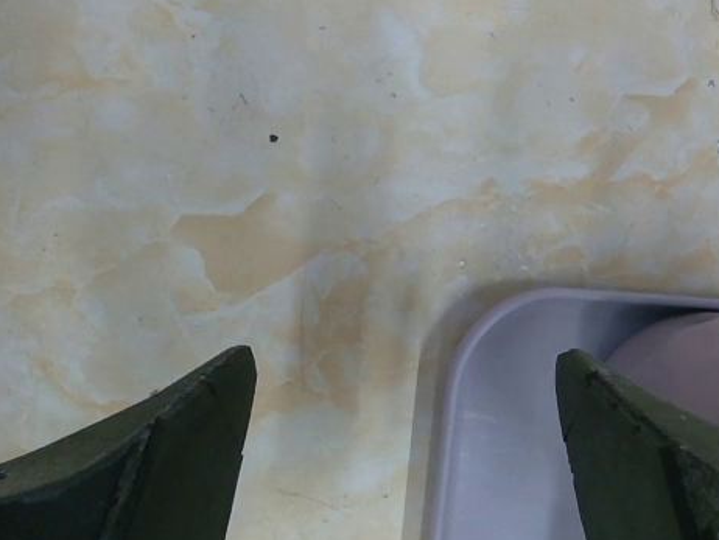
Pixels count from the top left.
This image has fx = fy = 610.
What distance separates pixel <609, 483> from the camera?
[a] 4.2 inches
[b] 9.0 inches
a
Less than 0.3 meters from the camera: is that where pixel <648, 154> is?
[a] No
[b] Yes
b
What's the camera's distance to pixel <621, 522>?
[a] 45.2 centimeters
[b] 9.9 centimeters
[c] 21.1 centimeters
b
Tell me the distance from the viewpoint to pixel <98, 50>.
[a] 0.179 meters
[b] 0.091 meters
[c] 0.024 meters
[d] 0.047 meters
a
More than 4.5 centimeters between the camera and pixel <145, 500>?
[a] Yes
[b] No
a
